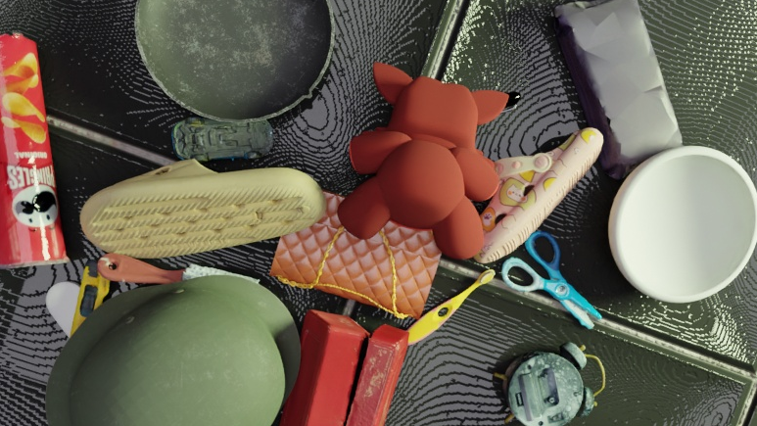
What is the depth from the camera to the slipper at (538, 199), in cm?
100.1
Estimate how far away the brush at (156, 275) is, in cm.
96.2
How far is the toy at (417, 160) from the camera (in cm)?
94.9
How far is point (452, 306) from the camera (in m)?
1.023
